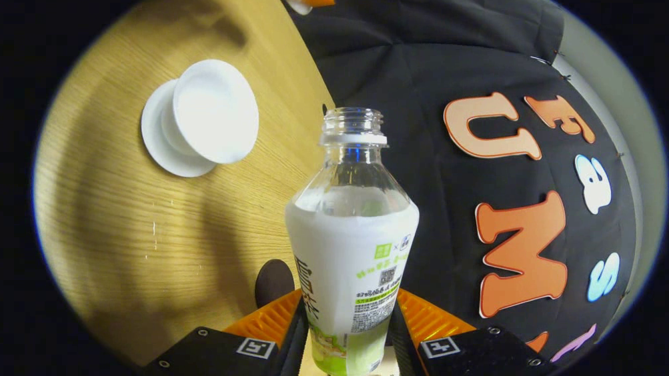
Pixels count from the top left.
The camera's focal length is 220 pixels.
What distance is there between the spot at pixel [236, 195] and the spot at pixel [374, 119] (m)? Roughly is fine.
0.18
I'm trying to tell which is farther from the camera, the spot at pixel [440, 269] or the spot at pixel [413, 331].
spot at pixel [440, 269]
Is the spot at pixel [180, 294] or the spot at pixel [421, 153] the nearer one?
spot at pixel [180, 294]
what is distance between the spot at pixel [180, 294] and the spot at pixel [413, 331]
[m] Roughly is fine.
0.16
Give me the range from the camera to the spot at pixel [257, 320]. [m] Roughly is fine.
0.09
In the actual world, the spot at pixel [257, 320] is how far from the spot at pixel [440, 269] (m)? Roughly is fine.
0.51
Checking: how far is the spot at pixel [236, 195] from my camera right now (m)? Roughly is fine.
0.21
